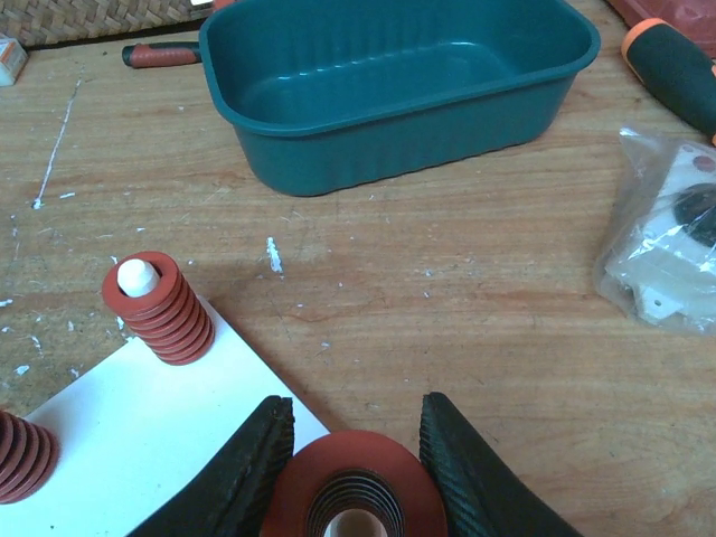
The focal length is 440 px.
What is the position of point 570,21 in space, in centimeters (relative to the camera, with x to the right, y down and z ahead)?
(14.4, -16.3, 28.6)

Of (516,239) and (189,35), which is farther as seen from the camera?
(189,35)

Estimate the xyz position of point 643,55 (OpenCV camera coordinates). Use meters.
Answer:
(0.221, -0.161, 0.328)

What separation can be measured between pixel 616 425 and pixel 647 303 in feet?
0.218

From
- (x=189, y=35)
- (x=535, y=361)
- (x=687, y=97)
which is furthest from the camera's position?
(x=189, y=35)

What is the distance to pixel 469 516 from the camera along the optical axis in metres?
0.058

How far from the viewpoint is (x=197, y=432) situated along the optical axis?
0.186 meters

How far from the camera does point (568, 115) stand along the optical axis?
1.074 ft

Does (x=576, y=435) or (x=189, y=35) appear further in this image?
(x=189, y=35)

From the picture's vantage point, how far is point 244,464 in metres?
0.064

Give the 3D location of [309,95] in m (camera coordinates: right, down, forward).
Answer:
(-0.036, -0.136, 0.346)

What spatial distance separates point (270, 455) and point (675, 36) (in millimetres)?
404

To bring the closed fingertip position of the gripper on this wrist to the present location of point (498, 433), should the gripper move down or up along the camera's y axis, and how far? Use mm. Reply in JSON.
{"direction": "down", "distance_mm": 43}

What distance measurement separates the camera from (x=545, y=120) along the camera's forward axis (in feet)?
0.941

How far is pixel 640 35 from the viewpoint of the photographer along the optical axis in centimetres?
33.2

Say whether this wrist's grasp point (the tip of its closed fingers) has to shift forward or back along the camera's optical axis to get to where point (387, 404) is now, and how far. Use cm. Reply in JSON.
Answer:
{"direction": "forward", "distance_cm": 11.1}

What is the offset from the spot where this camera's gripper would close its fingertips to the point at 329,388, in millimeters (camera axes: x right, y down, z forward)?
(-13, 27, 116)

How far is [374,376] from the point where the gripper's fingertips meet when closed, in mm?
121

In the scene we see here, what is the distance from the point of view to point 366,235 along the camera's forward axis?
0.266 m

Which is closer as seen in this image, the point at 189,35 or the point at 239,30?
the point at 239,30

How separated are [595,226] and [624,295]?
0.050 meters

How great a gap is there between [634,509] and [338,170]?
219 millimetres

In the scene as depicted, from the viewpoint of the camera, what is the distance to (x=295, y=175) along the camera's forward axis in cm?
26.0

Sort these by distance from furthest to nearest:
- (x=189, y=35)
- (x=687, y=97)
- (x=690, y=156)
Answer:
(x=189, y=35), (x=687, y=97), (x=690, y=156)

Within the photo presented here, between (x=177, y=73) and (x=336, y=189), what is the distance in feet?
0.688

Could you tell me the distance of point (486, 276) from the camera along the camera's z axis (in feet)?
0.806

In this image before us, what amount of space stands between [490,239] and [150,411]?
0.665ft
